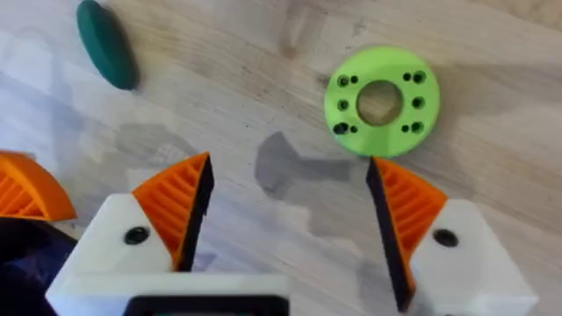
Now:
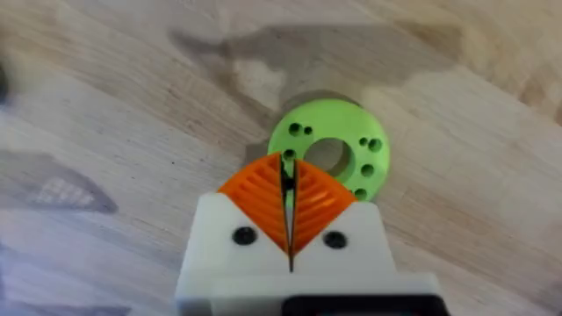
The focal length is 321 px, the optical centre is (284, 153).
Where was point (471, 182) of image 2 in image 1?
[534, 129]
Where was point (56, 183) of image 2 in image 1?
[166, 146]
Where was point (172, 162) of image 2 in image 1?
[247, 126]
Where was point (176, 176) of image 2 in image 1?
[249, 137]
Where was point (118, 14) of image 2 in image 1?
[209, 15]
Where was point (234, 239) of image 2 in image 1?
on the gripper
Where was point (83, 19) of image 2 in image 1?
[187, 23]
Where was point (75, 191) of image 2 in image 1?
[178, 153]
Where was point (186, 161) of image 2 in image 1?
[257, 124]
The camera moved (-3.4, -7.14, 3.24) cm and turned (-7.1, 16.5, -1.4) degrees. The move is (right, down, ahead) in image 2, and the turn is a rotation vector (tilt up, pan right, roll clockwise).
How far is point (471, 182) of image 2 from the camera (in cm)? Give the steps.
In image 1: (534, 129)
Lens distortion: small
Without the rotation = (534, 129) rotated by (7.1, -16.5, 1.4) degrees = (413, 99)
Parallax in y = 99 - 182 = -83 px
Pixels from centre = 99 - 153 = -54 px
Depth = (focal length * move down - pixels from centre * move ahead) / parallax = (321 * (-7.14) - (-54) * 3.24) / (-83) = (-2291.94 - (-174.96)) / (-83) = -2116.98 / (-83) = 25.5 cm
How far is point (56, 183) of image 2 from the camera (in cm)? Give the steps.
In image 1: (166, 146)
Lens distortion: small
Without the rotation = (166, 146) rotated by (7.1, -16.5, 1.4) degrees = (43, 96)
Parallax in y = 96 - 183 = -87 px
Pixels from centre = 96 - 153 = -57 px
Depth = (focal length * move down - pixels from centre * move ahead) / parallax = (321 * (-7.14) - (-57) * 3.24) / (-87) = (-2291.94 - (-184.68)) / (-87) = -2107.26 / (-87) = 24.2 cm
